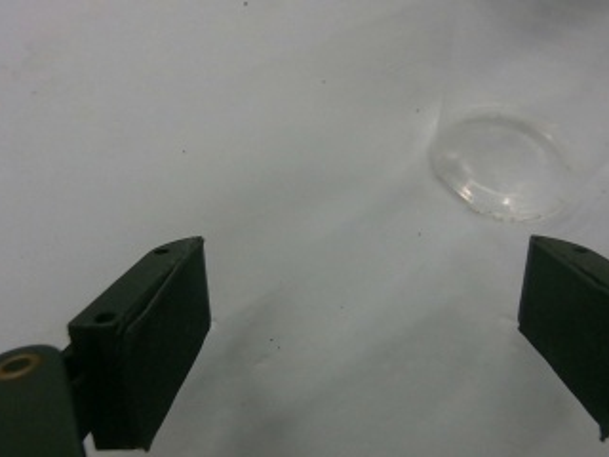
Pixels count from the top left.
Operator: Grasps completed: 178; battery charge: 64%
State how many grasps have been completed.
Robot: 178 grasps
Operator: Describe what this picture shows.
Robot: A gripper's dark jaws are open over a white, lightly speckled surface with a clear, round object on it.
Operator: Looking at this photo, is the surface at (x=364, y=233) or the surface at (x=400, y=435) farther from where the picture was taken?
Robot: surface at (x=364, y=233)
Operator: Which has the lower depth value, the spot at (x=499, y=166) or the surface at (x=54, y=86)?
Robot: spot at (x=499, y=166)
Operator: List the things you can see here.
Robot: A clear round object, two dark gripper jaws and a white surface with small dark specks.
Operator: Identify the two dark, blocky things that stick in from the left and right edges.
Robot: The gripper's jaws
